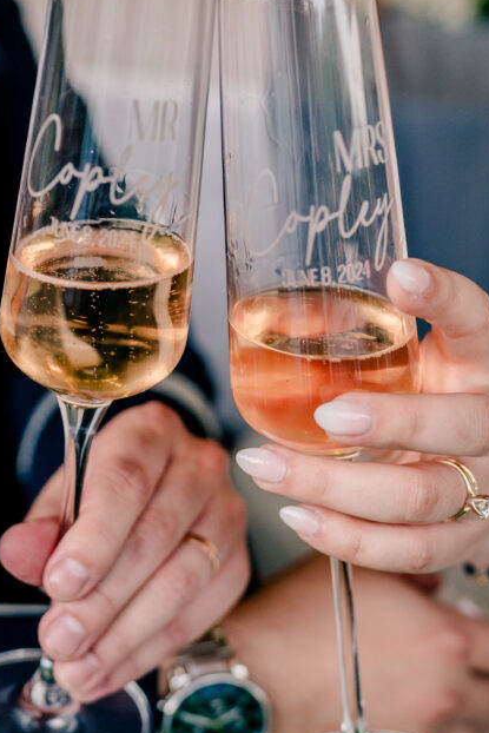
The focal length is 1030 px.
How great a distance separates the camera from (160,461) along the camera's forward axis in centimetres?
81

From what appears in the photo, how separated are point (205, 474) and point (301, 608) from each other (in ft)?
0.59

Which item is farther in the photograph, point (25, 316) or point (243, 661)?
point (243, 661)

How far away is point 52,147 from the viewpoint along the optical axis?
0.61 metres

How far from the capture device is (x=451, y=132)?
12.0 feet

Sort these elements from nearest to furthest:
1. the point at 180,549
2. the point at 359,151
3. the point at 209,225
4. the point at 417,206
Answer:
the point at 359,151, the point at 180,549, the point at 209,225, the point at 417,206

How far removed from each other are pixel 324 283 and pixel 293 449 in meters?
0.12

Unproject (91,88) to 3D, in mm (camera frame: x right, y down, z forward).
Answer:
(-87, -158, 584)

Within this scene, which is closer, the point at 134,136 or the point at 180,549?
the point at 134,136

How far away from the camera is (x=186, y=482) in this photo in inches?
32.2

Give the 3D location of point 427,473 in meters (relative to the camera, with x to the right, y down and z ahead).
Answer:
(0.11, 0.06, 0.62)

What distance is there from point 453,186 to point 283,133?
3107 mm

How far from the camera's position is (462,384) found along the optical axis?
2.22ft

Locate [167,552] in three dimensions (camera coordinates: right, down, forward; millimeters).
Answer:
(-56, 136, 761)

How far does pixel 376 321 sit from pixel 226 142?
0.14 m

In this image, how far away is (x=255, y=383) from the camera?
24.6 inches

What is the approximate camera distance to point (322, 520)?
0.63 meters

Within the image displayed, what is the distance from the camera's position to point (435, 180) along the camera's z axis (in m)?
3.57

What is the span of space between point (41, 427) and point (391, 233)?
23.1 inches

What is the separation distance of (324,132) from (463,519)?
0.27 m

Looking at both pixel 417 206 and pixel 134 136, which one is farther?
pixel 417 206

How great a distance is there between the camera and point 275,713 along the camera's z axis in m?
0.88

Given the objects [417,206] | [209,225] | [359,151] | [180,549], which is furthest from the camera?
[417,206]
